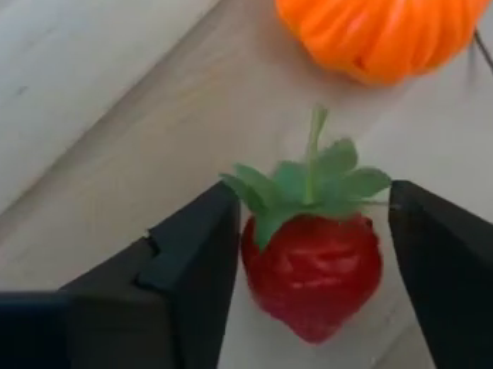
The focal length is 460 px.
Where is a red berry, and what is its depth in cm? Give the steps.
Location: (313, 274)
Edge pixels: (248, 279), (380, 279)
Apparent size = 380 - 248 = 132 px
Physical size: about 3.0 cm
Depth = focal length * physical size / apparent size = 460 * 3.0 / 132 = 10.5 cm
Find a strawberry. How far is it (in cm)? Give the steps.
Location: (309, 239)
Edge pixels: (254, 168), (372, 292)
Apparent size = sqrt((372 - 254)^2 + (292 - 168)^2) = 171 px
Physical size: about 4.1 cm
Depth = focal length * physical size / apparent size = 460 * 4.1 / 171 = 11.0 cm
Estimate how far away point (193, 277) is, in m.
0.07
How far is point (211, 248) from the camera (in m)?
0.08
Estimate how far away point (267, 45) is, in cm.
12.3
